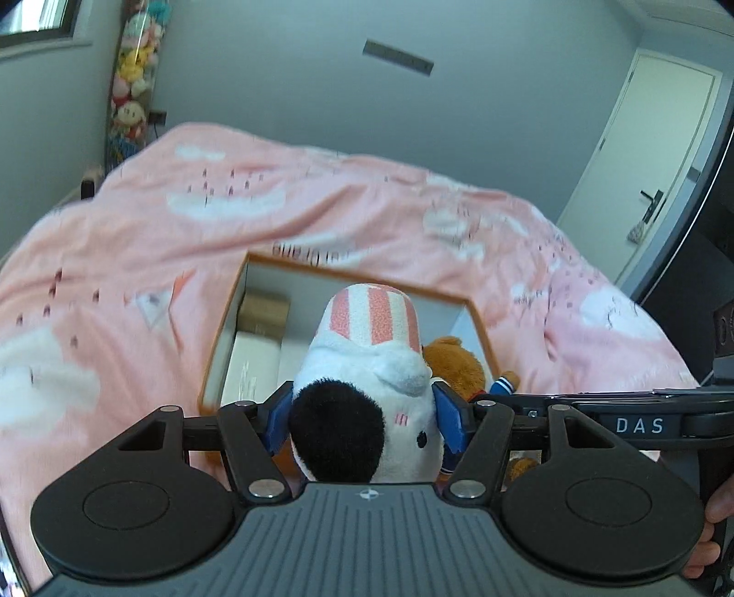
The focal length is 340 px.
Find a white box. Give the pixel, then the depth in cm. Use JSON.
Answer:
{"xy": [253, 363], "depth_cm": 36.0}

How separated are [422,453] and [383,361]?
0.039m

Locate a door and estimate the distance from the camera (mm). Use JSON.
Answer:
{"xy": [642, 161], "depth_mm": 1578}

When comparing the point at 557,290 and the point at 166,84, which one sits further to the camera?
the point at 166,84

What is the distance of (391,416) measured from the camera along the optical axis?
0.390 feet

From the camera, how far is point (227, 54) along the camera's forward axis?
128.9 centimetres

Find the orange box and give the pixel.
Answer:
[220, 343]

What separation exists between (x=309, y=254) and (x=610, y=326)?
1.711ft

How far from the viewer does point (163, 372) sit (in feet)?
0.975

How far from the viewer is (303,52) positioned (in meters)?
1.376

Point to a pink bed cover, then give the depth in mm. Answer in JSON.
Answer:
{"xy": [321, 207], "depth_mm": 588}

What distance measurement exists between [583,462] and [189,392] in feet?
1.109

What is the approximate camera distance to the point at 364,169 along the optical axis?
964 millimetres

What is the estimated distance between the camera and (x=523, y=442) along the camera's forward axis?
9.1 centimetres

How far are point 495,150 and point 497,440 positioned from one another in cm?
225.2

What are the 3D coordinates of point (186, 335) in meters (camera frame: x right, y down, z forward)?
(-0.205, 0.030, 0.351)

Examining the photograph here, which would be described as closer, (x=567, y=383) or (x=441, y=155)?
(x=567, y=383)

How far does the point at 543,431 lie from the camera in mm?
88

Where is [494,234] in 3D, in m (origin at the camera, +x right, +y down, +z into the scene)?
(0.392, -0.231, 0.983)

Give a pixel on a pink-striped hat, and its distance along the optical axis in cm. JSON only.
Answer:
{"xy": [378, 317], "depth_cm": 14.4}

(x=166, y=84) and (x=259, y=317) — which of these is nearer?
(x=259, y=317)

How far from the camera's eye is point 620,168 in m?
1.767
